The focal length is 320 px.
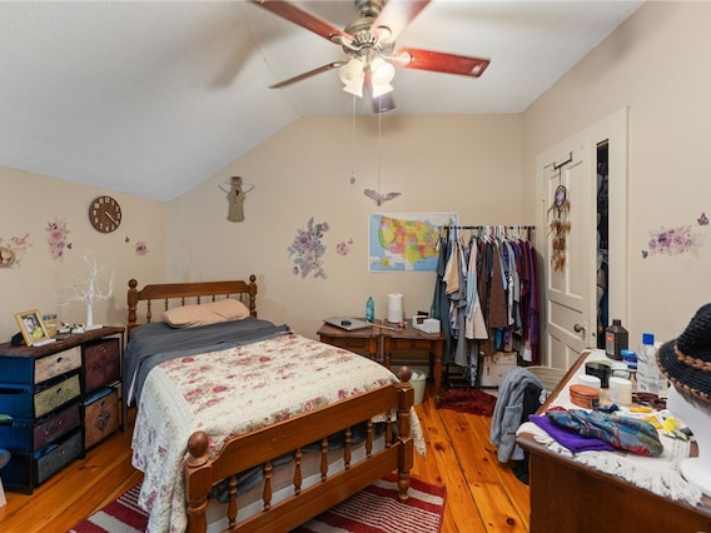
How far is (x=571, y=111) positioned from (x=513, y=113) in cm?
89

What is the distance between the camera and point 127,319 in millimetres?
2911

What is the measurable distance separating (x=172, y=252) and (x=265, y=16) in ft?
8.04

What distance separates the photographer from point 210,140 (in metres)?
2.84

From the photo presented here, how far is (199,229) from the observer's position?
11.1 feet

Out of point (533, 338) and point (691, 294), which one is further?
point (533, 338)

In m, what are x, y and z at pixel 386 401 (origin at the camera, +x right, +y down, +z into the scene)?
(0.16, 0.70, 1.70)

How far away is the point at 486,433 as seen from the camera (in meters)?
2.40

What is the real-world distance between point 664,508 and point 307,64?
275 centimetres

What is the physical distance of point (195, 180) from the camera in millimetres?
3295

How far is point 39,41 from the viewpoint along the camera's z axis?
57.6 inches

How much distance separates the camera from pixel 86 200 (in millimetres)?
2500

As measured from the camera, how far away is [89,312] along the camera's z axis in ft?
7.35

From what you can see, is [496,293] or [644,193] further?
[496,293]

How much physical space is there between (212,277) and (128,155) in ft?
4.49

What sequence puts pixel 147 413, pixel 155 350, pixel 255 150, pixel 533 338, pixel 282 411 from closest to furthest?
pixel 282 411 < pixel 147 413 < pixel 155 350 < pixel 533 338 < pixel 255 150

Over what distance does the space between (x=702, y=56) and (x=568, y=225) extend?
45.4 inches

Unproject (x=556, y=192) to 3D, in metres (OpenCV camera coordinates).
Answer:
(1.58, -0.59, 2.56)

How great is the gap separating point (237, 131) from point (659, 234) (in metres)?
3.10

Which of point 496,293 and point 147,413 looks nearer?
point 147,413

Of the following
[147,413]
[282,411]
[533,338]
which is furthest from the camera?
[533,338]

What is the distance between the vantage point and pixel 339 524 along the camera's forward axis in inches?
63.2

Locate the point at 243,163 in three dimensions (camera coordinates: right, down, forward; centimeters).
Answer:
(-116, -107, 337)
